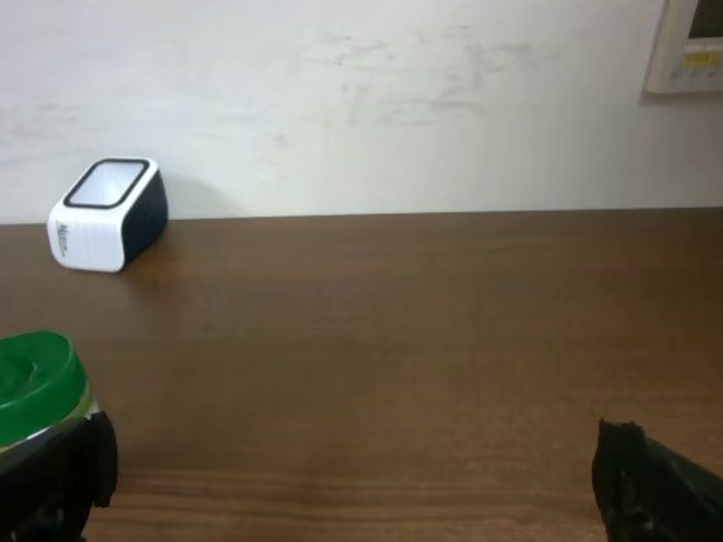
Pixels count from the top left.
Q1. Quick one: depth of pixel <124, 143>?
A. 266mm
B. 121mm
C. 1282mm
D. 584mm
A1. D

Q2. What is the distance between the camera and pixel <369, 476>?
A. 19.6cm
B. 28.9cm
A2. B

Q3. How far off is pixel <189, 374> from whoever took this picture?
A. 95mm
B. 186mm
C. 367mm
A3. C

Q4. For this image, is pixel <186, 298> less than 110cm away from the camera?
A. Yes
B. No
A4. A

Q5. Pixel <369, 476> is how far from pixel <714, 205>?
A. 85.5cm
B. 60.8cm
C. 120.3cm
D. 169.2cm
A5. B

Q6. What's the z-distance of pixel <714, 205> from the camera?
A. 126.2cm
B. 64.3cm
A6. B

